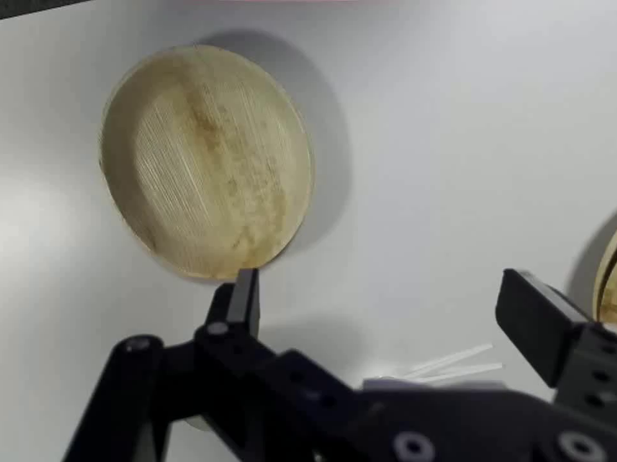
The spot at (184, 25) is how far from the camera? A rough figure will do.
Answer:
18 in
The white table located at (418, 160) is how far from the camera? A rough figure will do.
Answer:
18 in
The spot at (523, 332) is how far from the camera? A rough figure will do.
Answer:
6 in
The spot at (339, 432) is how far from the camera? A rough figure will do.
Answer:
3 in
